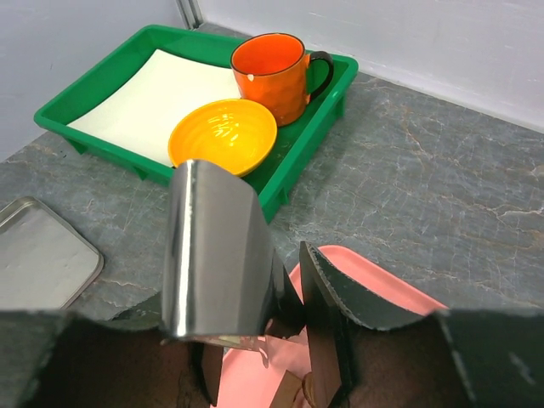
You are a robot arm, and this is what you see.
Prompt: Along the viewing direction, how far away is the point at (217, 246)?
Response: Roughly 64 mm.

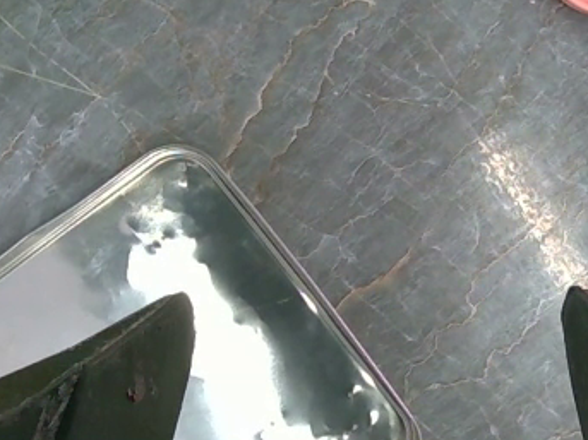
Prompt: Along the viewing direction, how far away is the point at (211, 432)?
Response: Roughly 309 mm.

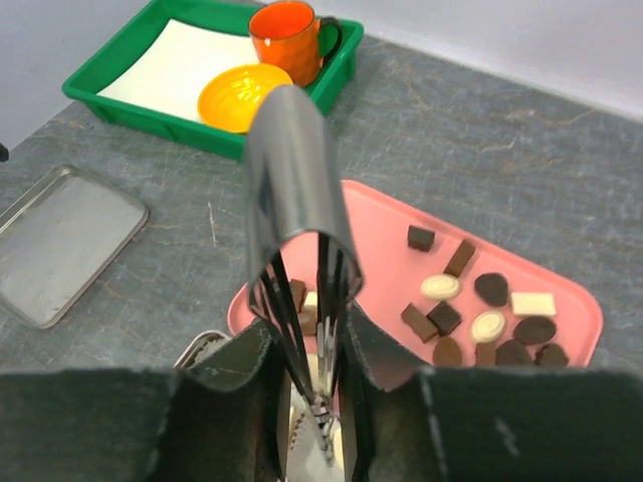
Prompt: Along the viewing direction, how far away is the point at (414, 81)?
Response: Roughly 546 mm.

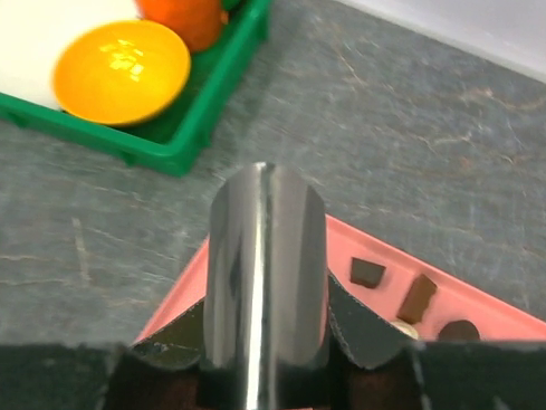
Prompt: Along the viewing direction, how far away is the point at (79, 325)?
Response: Roughly 353 mm.

